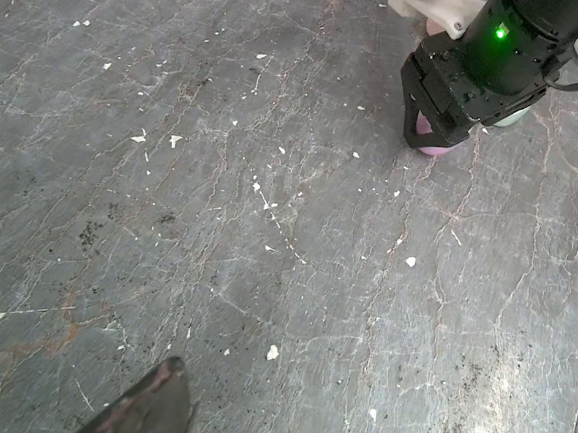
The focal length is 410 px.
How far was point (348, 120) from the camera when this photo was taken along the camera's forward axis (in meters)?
0.365

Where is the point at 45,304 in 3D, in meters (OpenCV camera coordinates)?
(-0.136, 0.044, 0.297)

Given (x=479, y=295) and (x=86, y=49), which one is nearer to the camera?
(x=479, y=295)

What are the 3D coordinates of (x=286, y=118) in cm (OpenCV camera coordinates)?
(0.0, -8.1, 36.3)

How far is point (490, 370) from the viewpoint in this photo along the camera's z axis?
0.279m

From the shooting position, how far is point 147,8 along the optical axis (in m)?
0.408

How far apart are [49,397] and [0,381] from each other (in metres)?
0.027

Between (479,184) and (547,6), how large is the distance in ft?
0.603

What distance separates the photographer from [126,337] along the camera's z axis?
0.949 ft

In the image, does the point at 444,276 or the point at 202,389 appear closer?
the point at 202,389

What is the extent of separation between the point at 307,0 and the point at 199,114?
18.1cm

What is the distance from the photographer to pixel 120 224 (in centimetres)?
31.9

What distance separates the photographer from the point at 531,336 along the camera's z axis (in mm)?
288

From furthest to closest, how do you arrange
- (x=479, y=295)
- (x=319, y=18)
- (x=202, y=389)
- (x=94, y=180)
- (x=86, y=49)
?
(x=319, y=18) → (x=86, y=49) → (x=94, y=180) → (x=479, y=295) → (x=202, y=389)

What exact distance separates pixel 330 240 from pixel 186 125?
145 millimetres

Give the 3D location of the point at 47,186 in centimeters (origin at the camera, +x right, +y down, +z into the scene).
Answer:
(-15.6, -2.3, 32.9)

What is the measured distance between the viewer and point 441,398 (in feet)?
0.894

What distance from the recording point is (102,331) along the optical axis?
291 millimetres

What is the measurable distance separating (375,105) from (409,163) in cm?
6.6

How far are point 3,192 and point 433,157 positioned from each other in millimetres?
311

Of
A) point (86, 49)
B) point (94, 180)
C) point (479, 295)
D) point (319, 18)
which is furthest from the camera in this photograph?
point (319, 18)

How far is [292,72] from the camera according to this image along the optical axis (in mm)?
386

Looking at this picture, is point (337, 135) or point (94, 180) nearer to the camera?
point (94, 180)
